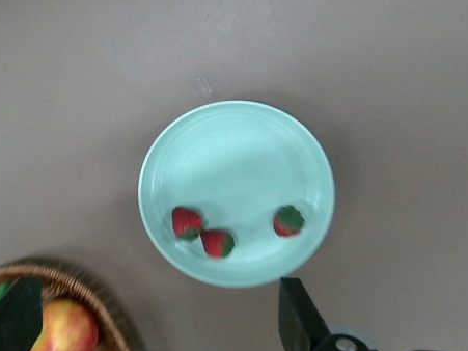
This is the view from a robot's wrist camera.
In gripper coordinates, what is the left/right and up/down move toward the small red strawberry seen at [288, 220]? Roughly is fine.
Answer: Right by 11 centimetres, down by 5 centimetres
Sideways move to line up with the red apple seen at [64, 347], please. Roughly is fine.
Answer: Left by 11 centimetres
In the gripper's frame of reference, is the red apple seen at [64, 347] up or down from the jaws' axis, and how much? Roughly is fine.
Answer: Down by 17 centimetres
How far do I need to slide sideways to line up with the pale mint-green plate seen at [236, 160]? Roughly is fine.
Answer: Right by 6 centimetres
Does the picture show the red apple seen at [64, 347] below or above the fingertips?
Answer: Below
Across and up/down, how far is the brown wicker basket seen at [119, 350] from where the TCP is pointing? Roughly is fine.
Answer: Left by 7 centimetres, down by 21 centimetres
